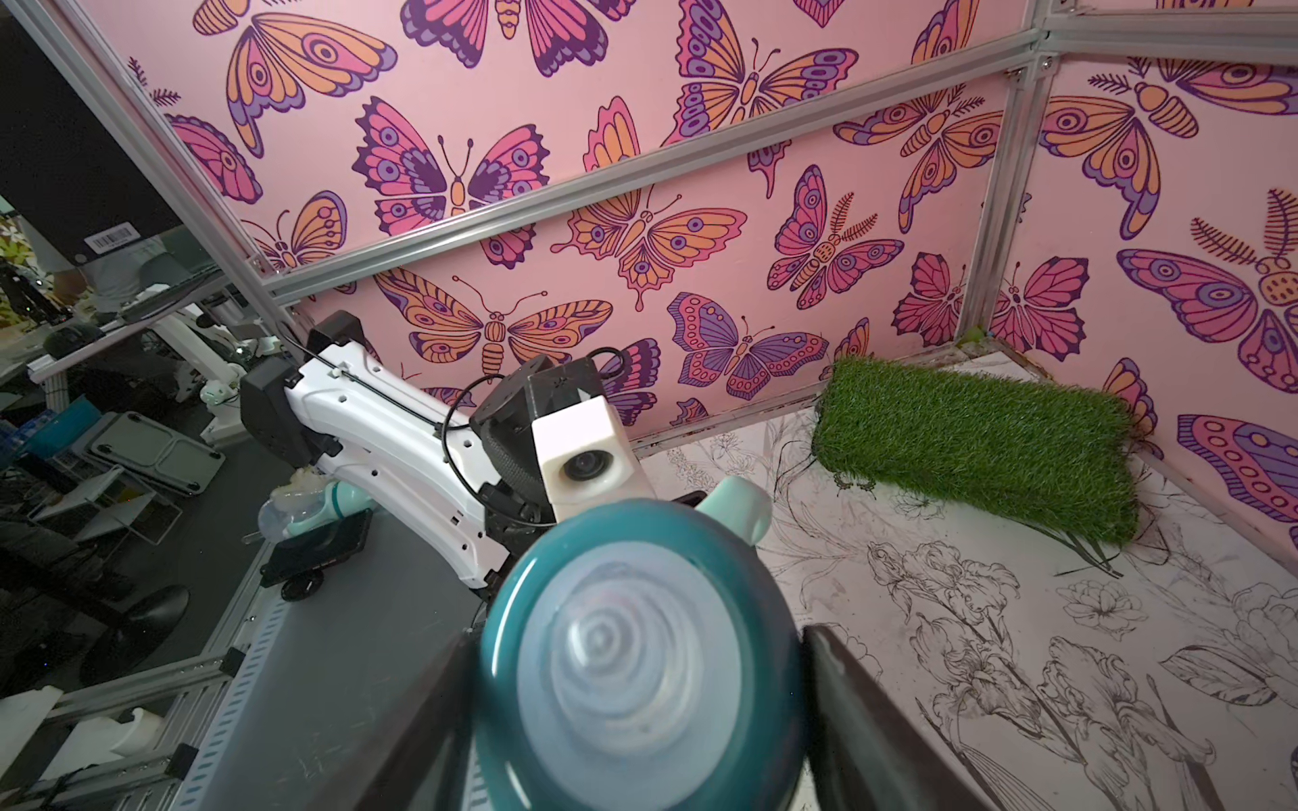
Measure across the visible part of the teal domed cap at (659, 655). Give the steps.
True span ≈ 5.7 cm
Opposite edges: (480, 655), (799, 655)
Apparent span = 799 - 480 = 319 px
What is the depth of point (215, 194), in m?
0.551
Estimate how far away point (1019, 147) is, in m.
0.614
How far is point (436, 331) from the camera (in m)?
0.687
